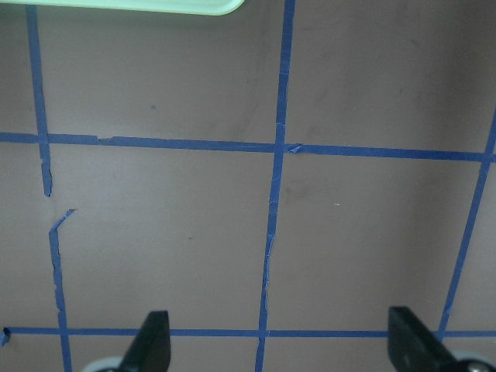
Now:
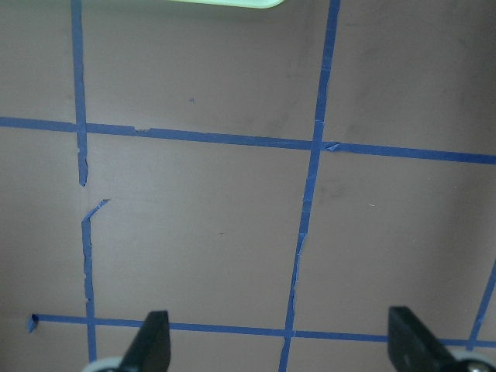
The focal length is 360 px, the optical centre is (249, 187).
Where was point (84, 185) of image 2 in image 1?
[49, 196]
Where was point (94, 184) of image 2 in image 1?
[60, 195]
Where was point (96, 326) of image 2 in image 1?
[69, 336]
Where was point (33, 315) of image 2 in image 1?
[5, 329]
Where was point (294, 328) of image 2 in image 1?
[268, 328]
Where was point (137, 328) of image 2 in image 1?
[112, 335]
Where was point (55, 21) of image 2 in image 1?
[10, 33]
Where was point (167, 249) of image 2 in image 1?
[137, 256]
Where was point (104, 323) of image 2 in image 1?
[77, 333]
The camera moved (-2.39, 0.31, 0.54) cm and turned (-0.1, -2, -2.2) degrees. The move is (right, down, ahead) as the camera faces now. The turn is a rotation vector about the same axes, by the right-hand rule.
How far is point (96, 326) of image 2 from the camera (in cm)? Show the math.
In image 1: (69, 336)
Lens distortion: small
Corrected for the turn = (69, 336) rotated by (0.1, 2, 2.2) degrees = (79, 326)
Parallax in x = 79 − 96 = -17 px
Pixels from centre = 79 − 249 = -170 px
Depth = (focal length × move right − pixels from centre × move ahead) ÷ parallax = (360 × (-2.39) − (-170) × 0.54) ÷ (-17) = (-860.4 − (-91.8)) ÷ (-17) = -768.6 ÷ (-17) = 45.2 cm
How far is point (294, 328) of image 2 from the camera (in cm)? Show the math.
In image 1: (268, 328)
Lens distortion: small
Corrected for the turn = (268, 328) rotated by (0.1, 2, 2.2) degrees = (275, 328)
Parallax in x = 275 − 294 = -19 px
Pixels from centre = 275 − 249 = 26 px
Depth = (focal length × move right − pixels from centre × move ahead) ÷ parallax = (360 × (-2.39) − 26 × 0.54) ÷ (-19) = (-860.4 − 14.04) ÷ (-19) = -874.44 ÷ (-19) = 46.0 cm
